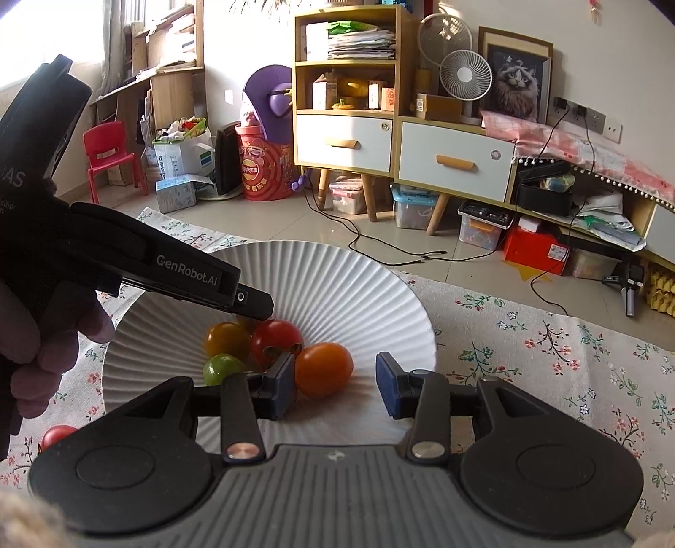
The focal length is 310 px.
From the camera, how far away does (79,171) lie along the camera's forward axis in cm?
165.0

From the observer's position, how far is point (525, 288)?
83.1 centimetres

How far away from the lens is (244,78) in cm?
128.2

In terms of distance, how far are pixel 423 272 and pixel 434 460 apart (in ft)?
2.908

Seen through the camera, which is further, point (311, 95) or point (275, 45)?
point (275, 45)

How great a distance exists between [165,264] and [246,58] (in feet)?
5.308

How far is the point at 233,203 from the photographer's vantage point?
4.361 ft

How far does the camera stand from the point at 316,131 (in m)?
1.016

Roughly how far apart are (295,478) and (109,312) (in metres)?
0.295

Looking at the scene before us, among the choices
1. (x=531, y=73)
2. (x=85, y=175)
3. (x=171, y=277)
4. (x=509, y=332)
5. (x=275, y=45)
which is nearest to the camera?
(x=171, y=277)

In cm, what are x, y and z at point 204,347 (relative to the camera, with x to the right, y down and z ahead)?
(-9.3, 4.3, 20.8)

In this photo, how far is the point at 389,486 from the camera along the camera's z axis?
0.045 meters

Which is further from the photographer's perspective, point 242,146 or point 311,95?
point 242,146

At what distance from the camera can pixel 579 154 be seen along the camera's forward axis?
0.665 metres

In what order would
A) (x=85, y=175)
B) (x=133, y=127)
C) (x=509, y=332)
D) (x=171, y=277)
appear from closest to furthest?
1. (x=171, y=277)
2. (x=509, y=332)
3. (x=133, y=127)
4. (x=85, y=175)

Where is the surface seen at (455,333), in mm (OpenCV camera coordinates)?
(95, 37, 232)

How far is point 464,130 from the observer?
797 millimetres

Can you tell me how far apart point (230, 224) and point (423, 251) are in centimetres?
71.7

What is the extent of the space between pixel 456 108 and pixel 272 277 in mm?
903

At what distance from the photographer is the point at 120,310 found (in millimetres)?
252

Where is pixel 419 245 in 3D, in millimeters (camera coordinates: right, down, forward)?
(284, -136, 1018)

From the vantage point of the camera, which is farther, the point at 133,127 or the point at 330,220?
the point at 133,127

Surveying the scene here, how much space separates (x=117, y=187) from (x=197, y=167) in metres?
0.904
